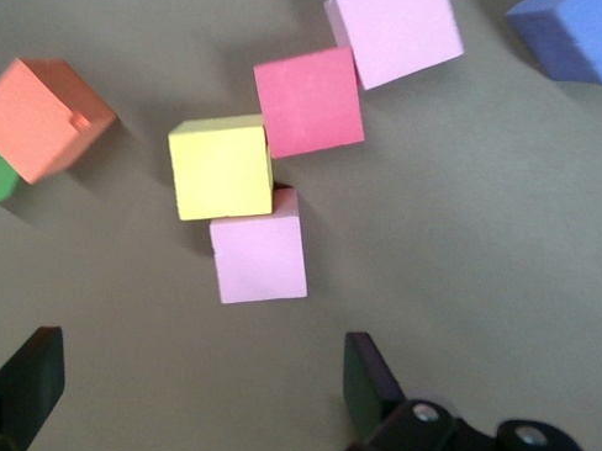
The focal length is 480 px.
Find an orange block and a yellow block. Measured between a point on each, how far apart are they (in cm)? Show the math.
Orange block: pixel (40, 115), depth ≈ 31.0 cm
Yellow block: pixel (221, 160), depth ≈ 31.1 cm
Difference in the image plane ≈ 12.2 cm
Depth difference = 31.1 - 31.0 = 0.1 cm
Straight-line distance = √(difference in the image plane² + depth difference²) = √(12.2² + 0.1²) = 12.2 cm
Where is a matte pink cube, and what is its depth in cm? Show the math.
Pixel: (309, 93)
Edges: (263, 112), (358, 93)
Span in the image = √((358 - 263)² + (112 - 93)²) = 97 px
Real span ≈ 6.0 cm
Distance = focal length · real span / span in the image = 480 · 6.0 / 97 = 29.7 cm
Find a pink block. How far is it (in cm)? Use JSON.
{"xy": [396, 21], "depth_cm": 28.0}
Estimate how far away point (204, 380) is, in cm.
42.6
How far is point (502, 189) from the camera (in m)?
0.360
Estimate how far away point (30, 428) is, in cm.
12.6
